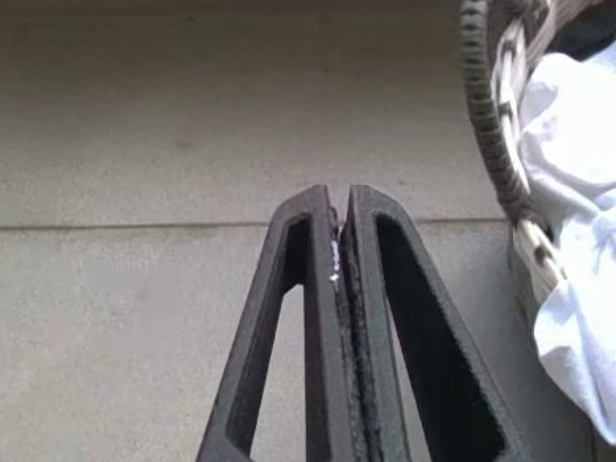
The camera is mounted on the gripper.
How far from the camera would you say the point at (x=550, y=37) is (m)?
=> About 0.495 meters.
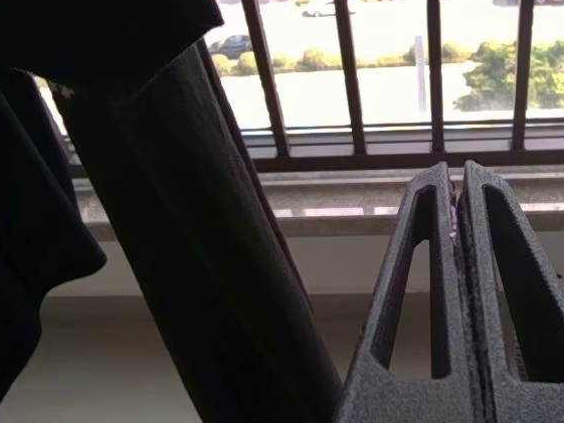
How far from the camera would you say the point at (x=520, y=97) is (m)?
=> About 0.930 meters.
